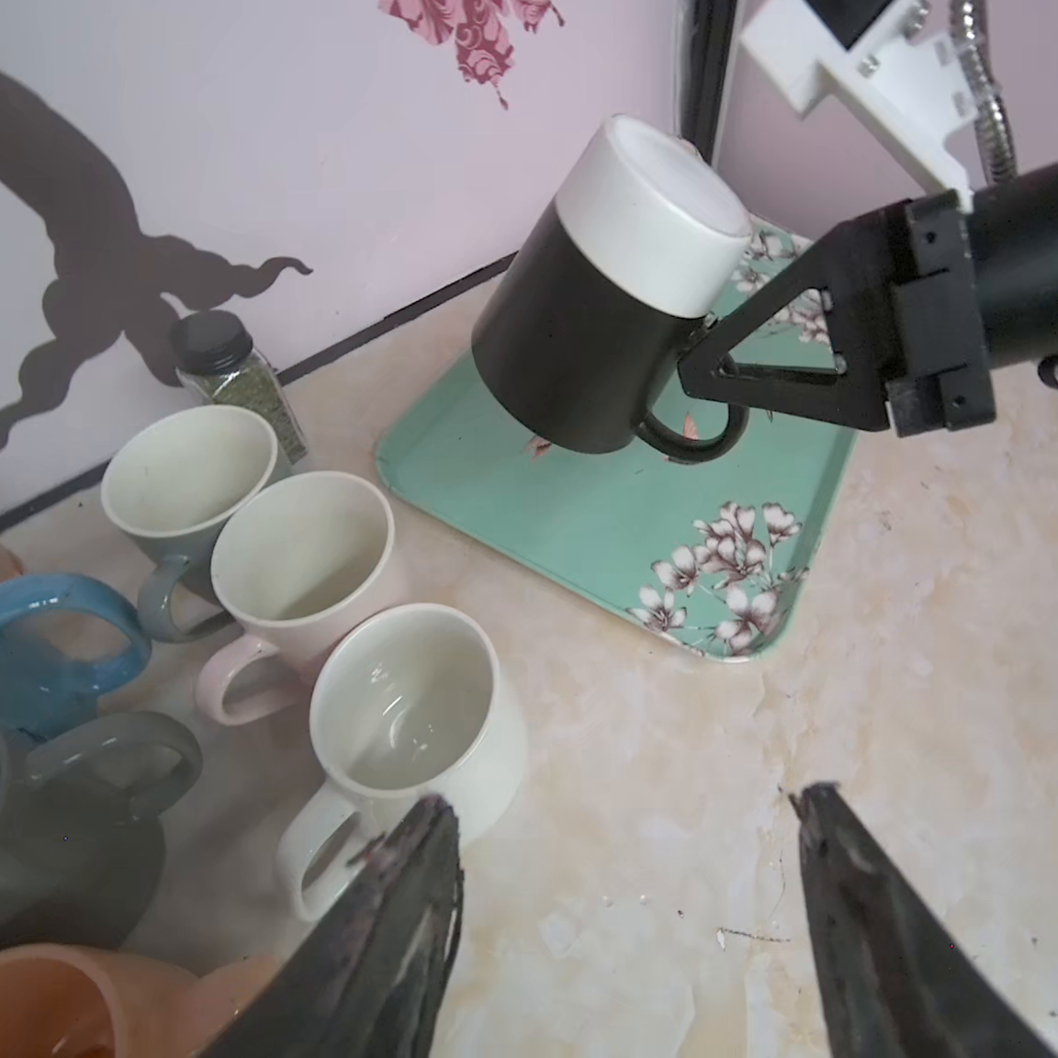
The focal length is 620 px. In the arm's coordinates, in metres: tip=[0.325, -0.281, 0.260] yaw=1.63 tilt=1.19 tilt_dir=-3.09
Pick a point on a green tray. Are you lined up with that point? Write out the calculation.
Green tray: at (589, 528)
Going straight down, the gripper lands at: (597, 985)
Offset right in the picture ≈ -0.010 m
Offset up in the picture ≈ 0.234 m
Picture right, in the arm's axes = (cos(yaw), sin(yaw)) = (cos(1.63), sin(1.63)) = (-0.059, 0.998)
Picture up, in the arm's axes = (-sin(yaw), cos(yaw)) = (-0.998, -0.059)
Move = offset right × picture right + offset up × picture up = -0.010 × (-0.059, 0.998) + 0.234 × (-0.998, -0.059) = (-0.233, -0.024) m
New position = tip + move = (0.325, -0.281) + (-0.233, -0.024) = (0.092, -0.305) m
Distance to move = √((-0.233)² + (-0.024)²) = 0.234 m
Lined up (within 0.02 m)? 0.234 ≥ 0.02, so no
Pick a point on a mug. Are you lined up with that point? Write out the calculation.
Mug: at (589, 338)
Going straight down, the gripper lands at: (597, 985)
Offset right in the picture ≈ -0.009 m
Offset up in the picture ≈ 0.171 m
Picture right, in the arm's axes = (cos(yaw), sin(yaw)) = (cos(1.63), sin(1.63)) = (-0.059, 0.998)
Picture up, in the arm's axes = (-sin(yaw), cos(yaw)) = (-0.998, -0.059)
Move = offset right × picture right + offset up × picture up = -0.009 × (-0.059, 0.998) + 0.171 × (-0.998, -0.059) = (-0.170, -0.019) m
New position = tip + move = (0.325, -0.281) + (-0.170, -0.019) = (0.155, -0.300) m
Distance to move = √((-0.170)² + (-0.019)²) = 0.171 m
Lined up (within 0.02 m)? 0.171 ≥ 0.02, so no
